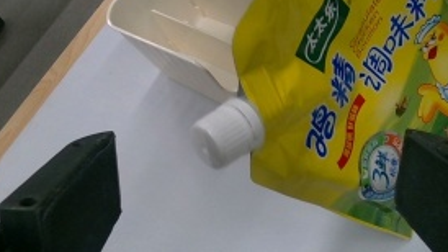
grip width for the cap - 2.6 centimeters
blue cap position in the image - no blue cap in this image
